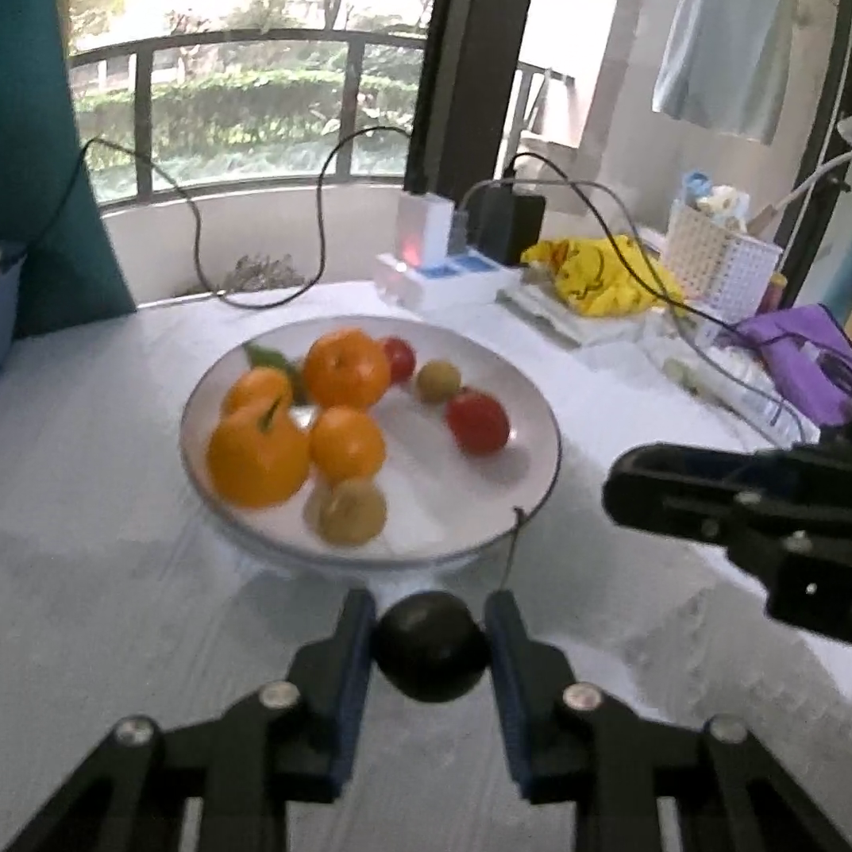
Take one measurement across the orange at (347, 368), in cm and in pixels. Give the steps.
Actual size ≈ 4.3 cm
Opposite edges: (302, 368), (390, 369)
Apparent size = sqrt((390 - 302)^2 + (369 - 368)^2) = 88 px
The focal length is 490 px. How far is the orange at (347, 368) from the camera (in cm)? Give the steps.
Depth = focal length * actual size / apparent size = 490 * 4.3 / 88 = 23.9 cm
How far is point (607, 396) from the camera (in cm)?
31.1
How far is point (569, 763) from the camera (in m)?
0.07
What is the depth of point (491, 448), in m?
0.24
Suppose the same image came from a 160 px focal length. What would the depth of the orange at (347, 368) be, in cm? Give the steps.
Depth = focal length * actual size / apparent size = 160 * 4.3 / 88 = 7.8 cm
